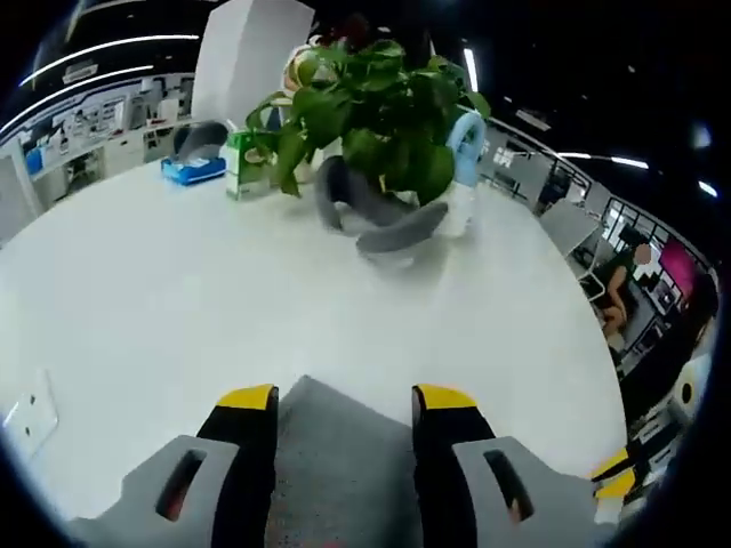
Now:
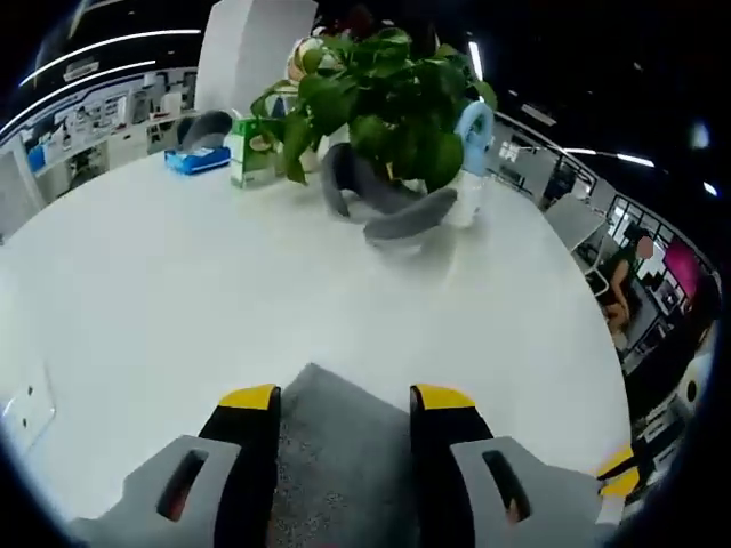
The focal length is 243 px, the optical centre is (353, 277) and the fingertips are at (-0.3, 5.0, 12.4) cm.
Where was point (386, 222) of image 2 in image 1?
[379, 235]
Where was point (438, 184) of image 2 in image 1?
[429, 197]
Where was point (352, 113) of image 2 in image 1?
[345, 126]
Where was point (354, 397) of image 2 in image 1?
[349, 409]
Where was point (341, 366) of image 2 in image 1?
[336, 379]
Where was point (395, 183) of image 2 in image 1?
[388, 194]
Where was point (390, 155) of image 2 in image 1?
[383, 167]
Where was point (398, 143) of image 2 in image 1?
[390, 156]
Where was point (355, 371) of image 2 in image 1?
[350, 383]
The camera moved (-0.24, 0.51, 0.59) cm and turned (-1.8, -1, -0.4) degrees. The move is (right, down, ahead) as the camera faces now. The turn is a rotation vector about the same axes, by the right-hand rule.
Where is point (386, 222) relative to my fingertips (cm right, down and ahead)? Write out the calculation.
Same point in image 1: (379, 235)
Lens distortion: small
With the camera's turn undone = (379, 235) rotated by (1.8, 1, 0.4) degrees = (384, 227)
Disparity in y = 227 - 222 = 5 px, too small to triangulate
Depth by eye ~ 23.1 cm
Right of the camera ~ 3.2 cm
Down from the camera ~ -5.4 cm
Offset = (right, down, depth) - fingertips = (3.2, -5.4, 23.1) - (-0.3, 5.0, 12.4) = (3.5, -10.4, 10.7) cm
Between the fingers? no
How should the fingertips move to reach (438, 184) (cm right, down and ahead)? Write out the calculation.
Same point in image 1: (429, 197)
Lens distortion: small
With the camera's turn undone = (429, 197) rotated by (1.8, 1, 0.4) degrees = (435, 189)
Disparity in y = 189 - 184 = 5 px, too small to triangulate
Depth by eye ~ 25.7 cm
Right of the camera ~ 9.9 cm
Down from the camera ~ -10.9 cm
Offset = (right, down, depth) - fingertips = (9.9, -10.9, 25.7) - (-0.3, 5.0, 12.4) = (10.2, -15.9, 13.3) cm
Between the fingers? no
